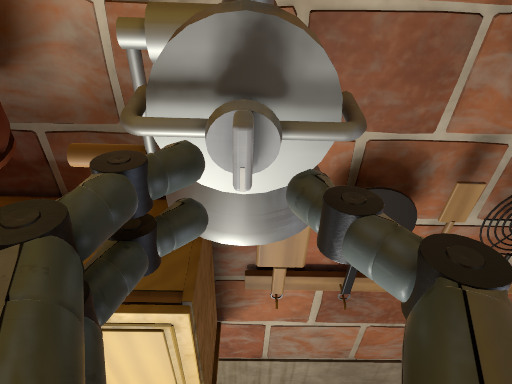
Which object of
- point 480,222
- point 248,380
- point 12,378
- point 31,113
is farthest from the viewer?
point 248,380

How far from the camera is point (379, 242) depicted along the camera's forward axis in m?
0.092

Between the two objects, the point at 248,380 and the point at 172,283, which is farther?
the point at 248,380

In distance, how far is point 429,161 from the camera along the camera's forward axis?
0.688 metres

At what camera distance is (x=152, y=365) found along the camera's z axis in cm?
62.6

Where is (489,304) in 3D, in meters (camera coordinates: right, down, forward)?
(0.046, 0.022, 0.067)

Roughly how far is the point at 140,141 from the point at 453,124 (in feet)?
1.926

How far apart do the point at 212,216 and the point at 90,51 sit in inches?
16.50

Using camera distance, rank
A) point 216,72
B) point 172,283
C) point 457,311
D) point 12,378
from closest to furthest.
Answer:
1. point 12,378
2. point 457,311
3. point 216,72
4. point 172,283

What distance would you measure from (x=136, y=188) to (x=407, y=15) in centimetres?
56.5

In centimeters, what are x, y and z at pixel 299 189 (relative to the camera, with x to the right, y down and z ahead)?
(1.5, -0.1, 11.8)

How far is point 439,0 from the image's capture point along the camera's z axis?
1.679 feet

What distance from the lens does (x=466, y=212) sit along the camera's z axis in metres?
0.676

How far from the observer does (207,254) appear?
0.733 m

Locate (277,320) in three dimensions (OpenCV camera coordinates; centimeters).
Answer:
(6.5, 39.1, 104.6)

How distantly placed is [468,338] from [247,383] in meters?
1.422

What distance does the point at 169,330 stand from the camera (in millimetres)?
561

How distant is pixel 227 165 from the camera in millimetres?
170

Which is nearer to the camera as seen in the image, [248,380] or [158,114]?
[158,114]

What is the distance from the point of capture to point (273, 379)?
1.278 m

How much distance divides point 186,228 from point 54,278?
6.2cm

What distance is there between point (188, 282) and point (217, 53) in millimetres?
468
